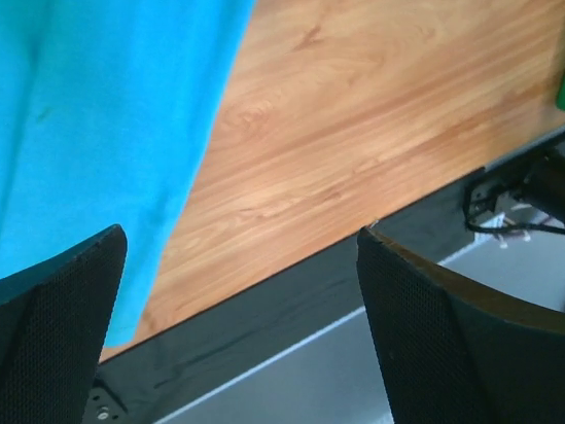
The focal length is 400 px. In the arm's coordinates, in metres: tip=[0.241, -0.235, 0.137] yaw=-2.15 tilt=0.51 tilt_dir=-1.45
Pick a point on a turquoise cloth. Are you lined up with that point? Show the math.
Turquoise cloth: at (69, 56)
Going straight down, the gripper lands at: (162, 120)
Error right in the image ≈ -0.045 m
Error up in the image ≈ 0.043 m
Image right, in the arm's axes = (cos(yaw), sin(yaw)) = (cos(-2.15), sin(-2.15)) = (-0.547, -0.837)
Image up, in the arm's axes = (-sin(yaw), cos(yaw)) = (0.837, -0.547)
Move = error right · image right + error up · image up = -0.045 · (-0.547, -0.837) + 0.043 · (0.837, -0.547) = (0.061, 0.014) m
Goal = tip + move = (0.241, -0.235) + (0.061, 0.014) = (0.302, -0.221) m
Distance to move = √(0.061² + 0.014²) = 0.063 m
Lined up (within 0.02 m)? 0.063 ≥ 0.02, so no
